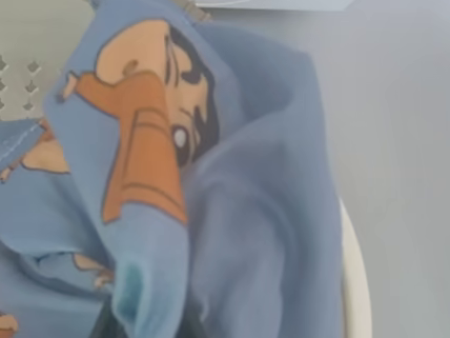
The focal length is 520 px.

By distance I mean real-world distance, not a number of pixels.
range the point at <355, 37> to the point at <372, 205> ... 12.5 centimetres
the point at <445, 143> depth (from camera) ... 41.1 centimetres
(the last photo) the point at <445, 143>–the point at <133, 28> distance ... 35.8 centimetres
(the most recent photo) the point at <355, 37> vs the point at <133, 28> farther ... the point at <355, 37>
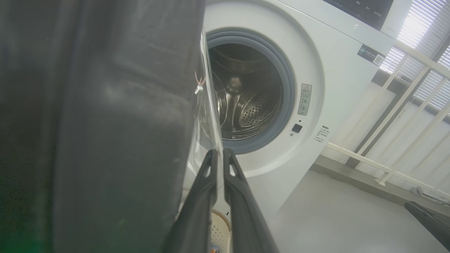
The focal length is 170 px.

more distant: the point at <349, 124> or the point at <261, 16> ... the point at <349, 124>
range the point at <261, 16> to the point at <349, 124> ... 137.5 centimetres
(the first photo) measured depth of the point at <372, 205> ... 36.5 centimetres
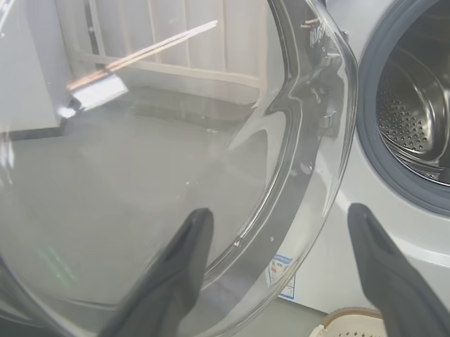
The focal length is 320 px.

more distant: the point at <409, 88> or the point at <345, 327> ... the point at <409, 88>
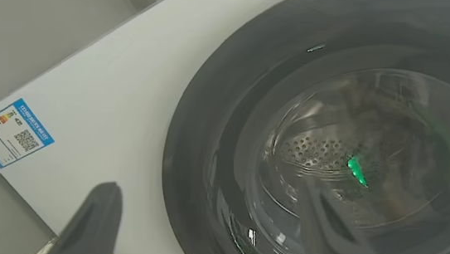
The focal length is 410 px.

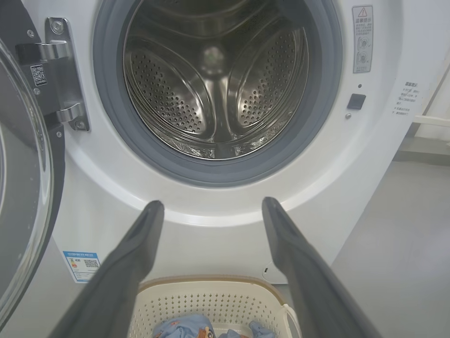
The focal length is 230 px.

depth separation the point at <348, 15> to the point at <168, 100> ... 33.1 centimetres
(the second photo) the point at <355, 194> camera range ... 130.1 centimetres
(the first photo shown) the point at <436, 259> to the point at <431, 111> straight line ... 11.3 centimetres
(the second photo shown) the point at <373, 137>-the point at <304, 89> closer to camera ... the point at <304, 89>
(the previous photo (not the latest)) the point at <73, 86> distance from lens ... 46.7 centimetres
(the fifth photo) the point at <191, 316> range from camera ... 41.8 centimetres
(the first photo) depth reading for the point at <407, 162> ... 38.9 centimetres
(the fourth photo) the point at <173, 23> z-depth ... 42.6 centimetres
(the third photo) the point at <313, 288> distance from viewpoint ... 55.7 centimetres
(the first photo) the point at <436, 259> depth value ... 37.4 centimetres
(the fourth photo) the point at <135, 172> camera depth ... 51.5 centimetres
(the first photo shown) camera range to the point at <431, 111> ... 41.5 centimetres
